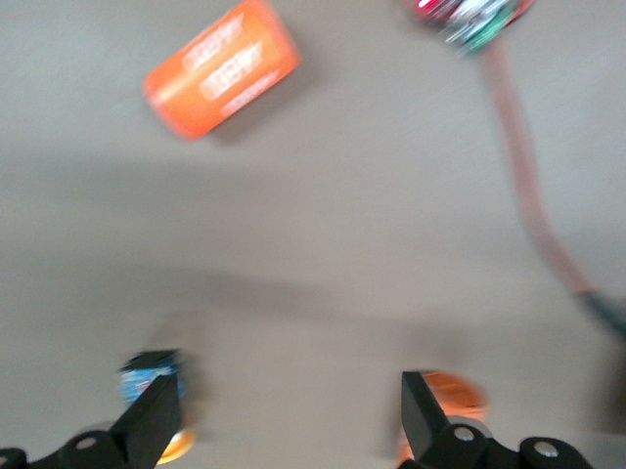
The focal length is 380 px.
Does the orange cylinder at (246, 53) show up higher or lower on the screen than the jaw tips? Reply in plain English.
In the photo, the orange cylinder at (246, 53) appears higher than the jaw tips.
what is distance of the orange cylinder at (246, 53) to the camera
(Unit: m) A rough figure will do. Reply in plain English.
0.21 metres or so.
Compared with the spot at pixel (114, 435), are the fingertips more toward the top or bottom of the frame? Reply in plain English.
The fingertips are nearer the top of the frame than the spot at pixel (114, 435).
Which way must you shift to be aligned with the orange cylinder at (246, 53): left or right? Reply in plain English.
Going by the photo, left.
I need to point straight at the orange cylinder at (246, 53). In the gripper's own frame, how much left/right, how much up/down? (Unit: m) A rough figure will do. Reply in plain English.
Move the gripper 0.03 metres left and 0.16 metres up.
